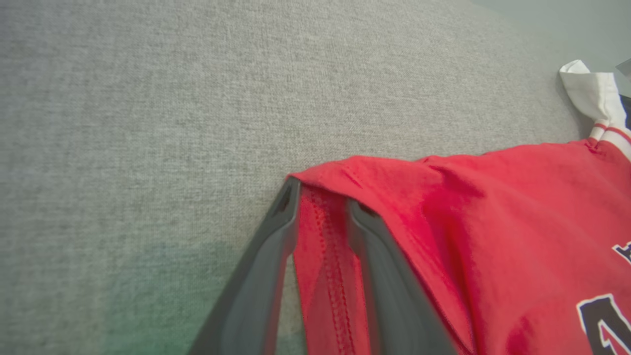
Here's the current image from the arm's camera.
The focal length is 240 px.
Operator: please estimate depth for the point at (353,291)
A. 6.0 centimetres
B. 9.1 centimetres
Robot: B. 9.1 centimetres
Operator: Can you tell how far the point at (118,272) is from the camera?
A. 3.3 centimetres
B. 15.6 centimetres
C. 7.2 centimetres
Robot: C. 7.2 centimetres
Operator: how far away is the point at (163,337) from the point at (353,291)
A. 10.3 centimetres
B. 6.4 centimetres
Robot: B. 6.4 centimetres
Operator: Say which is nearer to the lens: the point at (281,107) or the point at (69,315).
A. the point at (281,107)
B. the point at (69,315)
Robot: B. the point at (69,315)
